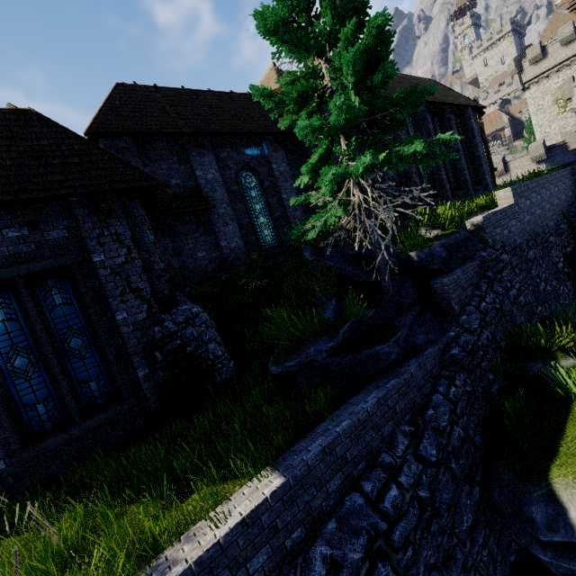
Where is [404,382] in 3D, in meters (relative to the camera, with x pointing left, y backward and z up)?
(-2.41, -5.95, -1.94)

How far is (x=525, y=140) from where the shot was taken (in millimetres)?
51594

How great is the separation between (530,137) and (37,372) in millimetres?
71125

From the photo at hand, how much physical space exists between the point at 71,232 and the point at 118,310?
2.14 meters

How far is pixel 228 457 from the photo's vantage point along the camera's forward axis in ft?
16.3

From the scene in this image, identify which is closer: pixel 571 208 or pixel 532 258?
pixel 532 258

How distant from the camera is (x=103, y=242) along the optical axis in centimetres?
700

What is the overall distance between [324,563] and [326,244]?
6.65m

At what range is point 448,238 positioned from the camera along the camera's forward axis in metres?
8.48

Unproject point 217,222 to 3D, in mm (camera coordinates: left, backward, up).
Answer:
(2923, -11914, 2699)

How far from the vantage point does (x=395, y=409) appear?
571 cm

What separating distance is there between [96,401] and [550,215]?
18428 millimetres

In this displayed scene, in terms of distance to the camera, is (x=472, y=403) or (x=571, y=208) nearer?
(x=472, y=403)

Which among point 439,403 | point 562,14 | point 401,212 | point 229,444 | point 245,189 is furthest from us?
point 562,14

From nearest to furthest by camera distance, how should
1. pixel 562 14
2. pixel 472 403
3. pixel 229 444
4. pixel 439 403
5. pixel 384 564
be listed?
1. pixel 384 564
2. pixel 229 444
3. pixel 439 403
4. pixel 472 403
5. pixel 562 14

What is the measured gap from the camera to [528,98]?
3875 centimetres

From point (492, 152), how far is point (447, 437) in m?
84.4

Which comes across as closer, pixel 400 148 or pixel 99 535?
pixel 99 535

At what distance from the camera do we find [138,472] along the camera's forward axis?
5.15m

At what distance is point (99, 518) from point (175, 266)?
25.8ft

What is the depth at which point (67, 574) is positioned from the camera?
11.8 ft

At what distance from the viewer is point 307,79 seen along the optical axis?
7863mm

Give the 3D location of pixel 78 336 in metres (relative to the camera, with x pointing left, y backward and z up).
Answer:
(4.94, -6.80, -1.14)
